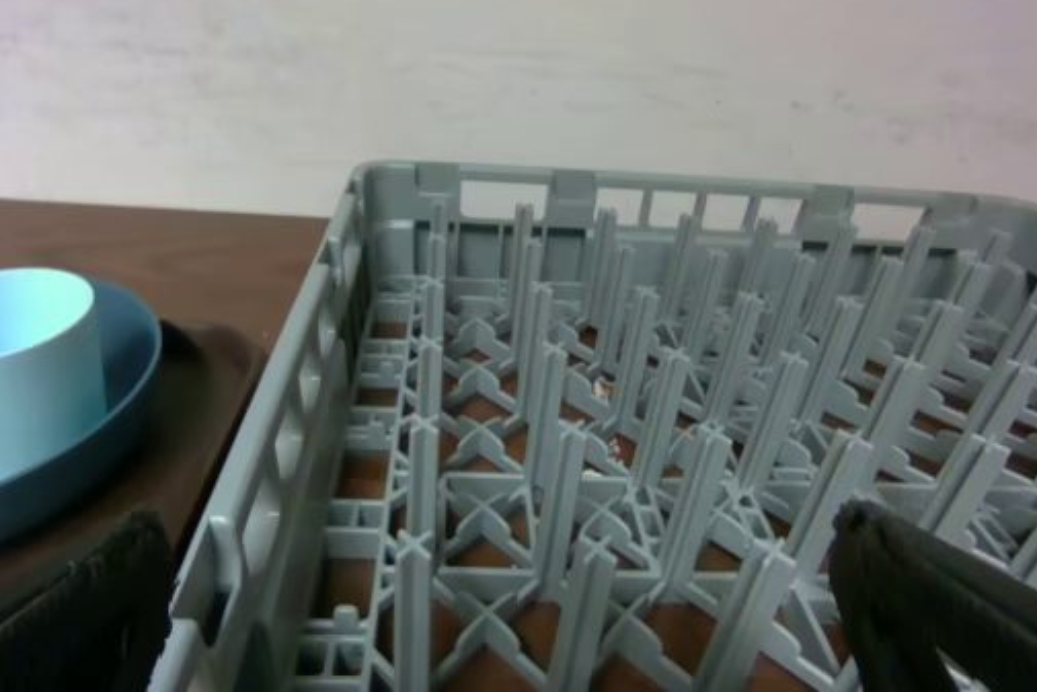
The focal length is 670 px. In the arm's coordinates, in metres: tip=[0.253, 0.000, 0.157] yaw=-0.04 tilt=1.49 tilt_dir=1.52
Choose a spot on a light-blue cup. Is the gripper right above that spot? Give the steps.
Light-blue cup: pixel (11, 313)
Spot straight below the gripper: below the image
Offset right in the image ≈ -0.218 m
Offset up in the image ≈ 0.202 m
Image right, in the arm's axes = (cos(yaw), sin(yaw)) = (cos(-0.04), sin(-0.04)) = (0.999, -0.040)
Image up, in the arm's axes = (-sin(yaw), cos(yaw)) = (0.040, 0.999)
Move = offset right × image right + offset up × image up = -0.218 × (0.999, -0.040) + 0.202 × (0.040, 0.999) = (-0.210, 0.211) m
Goal = tip + move = (0.253, 0.000) + (-0.210, 0.211) = (0.043, 0.211) m
Length of the move = √((-0.210)² + 0.211²) = 0.298 m
Lined up (within 0.02 m)? 0.298 ≥ 0.02, so no
